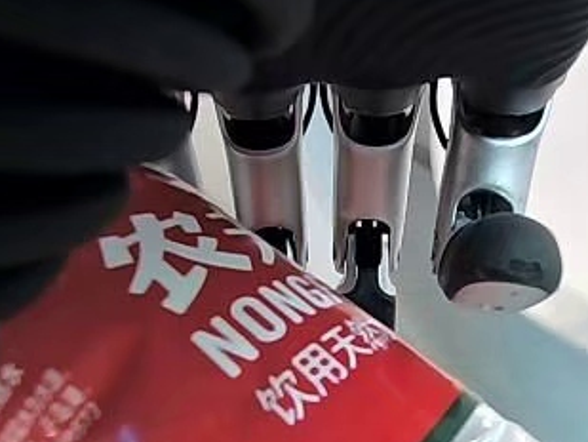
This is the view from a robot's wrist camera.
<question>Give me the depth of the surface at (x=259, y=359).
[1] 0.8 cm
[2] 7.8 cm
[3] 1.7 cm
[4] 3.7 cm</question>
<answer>[2]</answer>
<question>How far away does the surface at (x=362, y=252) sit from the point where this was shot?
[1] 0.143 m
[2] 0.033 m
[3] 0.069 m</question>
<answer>[1]</answer>
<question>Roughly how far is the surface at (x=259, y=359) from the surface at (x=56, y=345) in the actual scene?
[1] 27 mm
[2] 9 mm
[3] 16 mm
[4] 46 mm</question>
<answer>[1]</answer>
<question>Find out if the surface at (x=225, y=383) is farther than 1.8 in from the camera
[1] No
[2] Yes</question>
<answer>[2]</answer>
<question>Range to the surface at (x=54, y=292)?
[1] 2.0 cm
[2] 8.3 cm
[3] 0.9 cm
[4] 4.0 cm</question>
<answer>[2]</answer>
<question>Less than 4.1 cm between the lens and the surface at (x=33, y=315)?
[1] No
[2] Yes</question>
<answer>[1]</answer>
